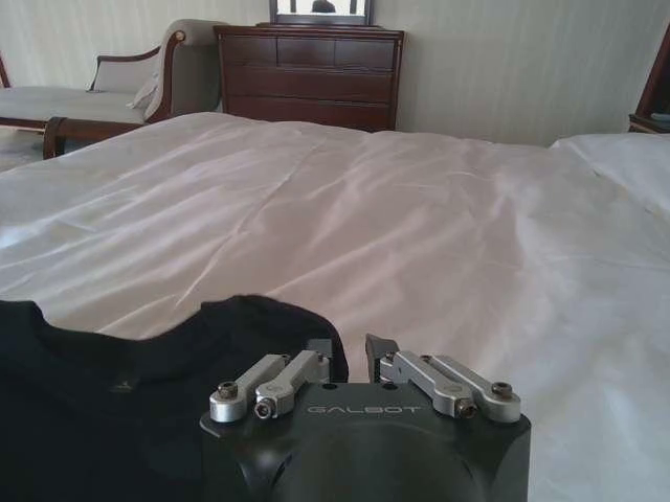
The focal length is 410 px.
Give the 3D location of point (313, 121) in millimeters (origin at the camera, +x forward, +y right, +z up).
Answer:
(2621, -110, 848)

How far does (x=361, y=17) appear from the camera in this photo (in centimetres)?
268.3

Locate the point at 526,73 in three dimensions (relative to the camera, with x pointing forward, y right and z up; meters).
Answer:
(2.709, 1.301, 1.204)

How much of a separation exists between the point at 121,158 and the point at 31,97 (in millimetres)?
2798

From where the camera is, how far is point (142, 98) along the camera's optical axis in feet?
8.525

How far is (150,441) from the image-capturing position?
24.2cm

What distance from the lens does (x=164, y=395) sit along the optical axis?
0.863 ft

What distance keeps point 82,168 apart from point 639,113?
3.142 meters

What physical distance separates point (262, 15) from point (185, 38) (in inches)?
30.25

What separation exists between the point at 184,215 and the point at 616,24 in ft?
10.033

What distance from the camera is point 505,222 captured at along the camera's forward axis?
0.616 meters

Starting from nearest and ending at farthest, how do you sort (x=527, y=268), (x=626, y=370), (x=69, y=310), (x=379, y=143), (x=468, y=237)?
(x=626, y=370) → (x=69, y=310) → (x=527, y=268) → (x=468, y=237) → (x=379, y=143)

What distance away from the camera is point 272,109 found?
2640 mm

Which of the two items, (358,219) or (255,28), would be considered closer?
(358,219)

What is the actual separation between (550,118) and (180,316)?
3090 mm

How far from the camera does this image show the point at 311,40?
7.930 feet

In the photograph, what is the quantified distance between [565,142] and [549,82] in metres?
1.993

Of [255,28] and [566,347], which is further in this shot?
[255,28]

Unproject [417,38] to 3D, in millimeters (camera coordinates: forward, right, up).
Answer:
(2731, 580, 1451)

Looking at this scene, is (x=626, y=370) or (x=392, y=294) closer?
(x=626, y=370)

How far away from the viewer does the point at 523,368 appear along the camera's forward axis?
0.338 m

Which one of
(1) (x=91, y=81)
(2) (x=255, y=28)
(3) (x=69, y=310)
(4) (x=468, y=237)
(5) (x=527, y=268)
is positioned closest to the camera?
(3) (x=69, y=310)

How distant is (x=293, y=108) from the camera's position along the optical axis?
2.610 meters
